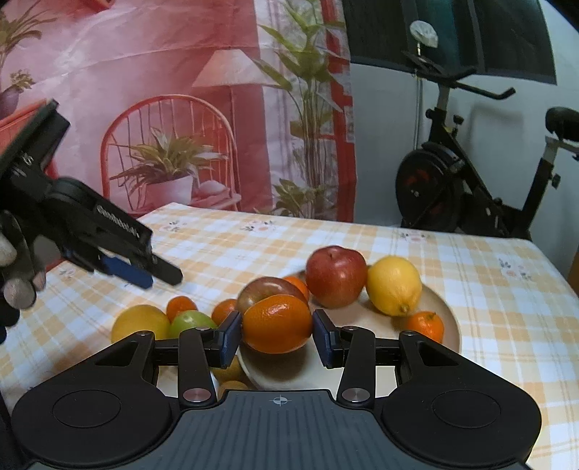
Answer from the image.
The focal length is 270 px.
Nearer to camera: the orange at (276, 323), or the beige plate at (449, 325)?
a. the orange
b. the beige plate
a.
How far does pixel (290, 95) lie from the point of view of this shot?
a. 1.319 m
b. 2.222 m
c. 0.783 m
c.
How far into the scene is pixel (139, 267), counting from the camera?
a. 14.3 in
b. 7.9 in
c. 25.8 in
b.
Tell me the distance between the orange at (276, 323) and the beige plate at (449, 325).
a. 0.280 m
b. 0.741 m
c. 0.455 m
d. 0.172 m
d.
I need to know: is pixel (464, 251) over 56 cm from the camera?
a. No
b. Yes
a.
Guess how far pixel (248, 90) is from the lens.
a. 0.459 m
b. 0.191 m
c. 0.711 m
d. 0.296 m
c.
